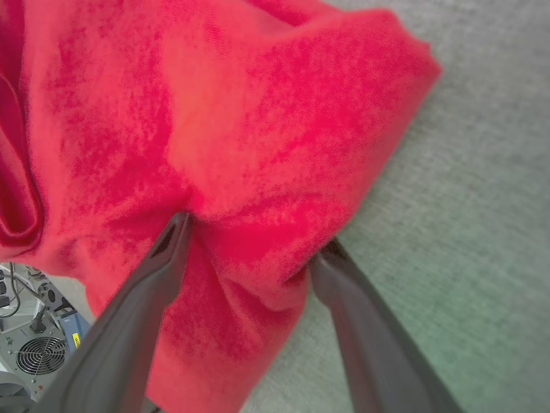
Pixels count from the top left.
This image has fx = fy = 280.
[request] Report the point-to-point distance between pixel (79, 362) and the red cloth at (222, 115).
[reply] 7.6 centimeters
[request] Please report the distance between the lens and pixel (239, 230).
[reply] 9.6 centimeters
[request] What's the camera's distance to pixel (274, 338)?
[reply] 10.3 centimeters
[request] How far is pixel (228, 145) from where the picture was taken?
[reply] 9.0 centimeters
